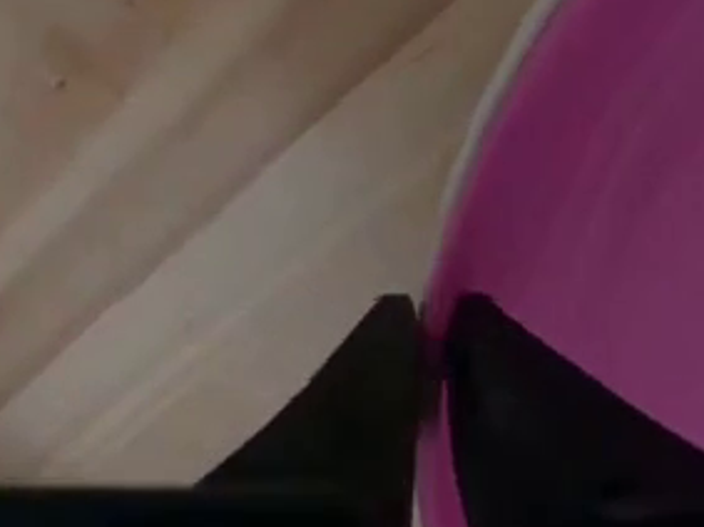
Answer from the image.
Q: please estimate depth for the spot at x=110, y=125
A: 0.129 m.
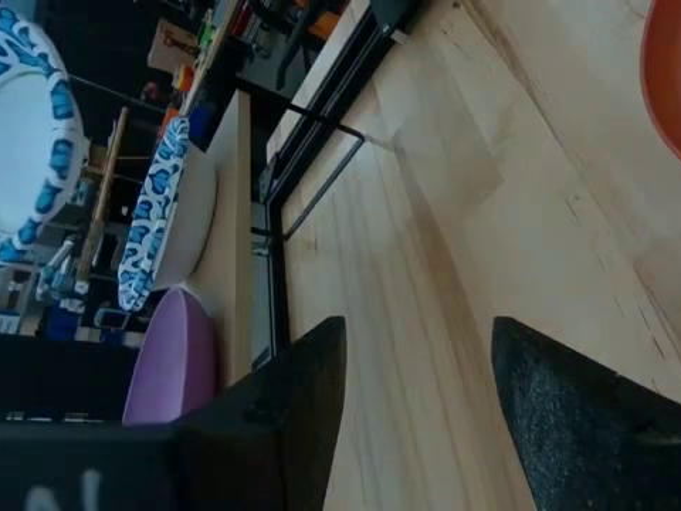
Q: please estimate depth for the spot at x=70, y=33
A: 3.151 m.
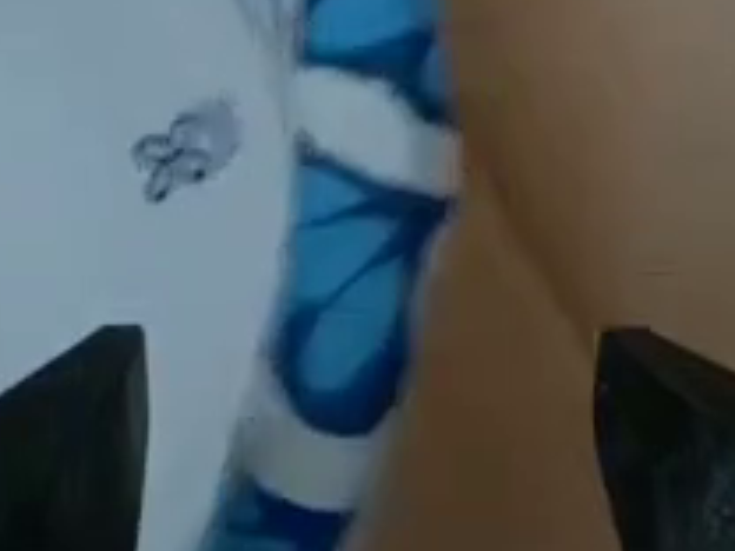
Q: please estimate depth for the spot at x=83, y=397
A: 0.087 m.
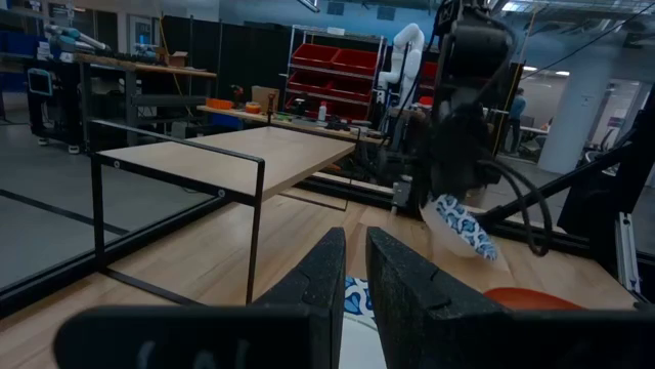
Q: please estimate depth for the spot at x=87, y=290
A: 0.359 m.
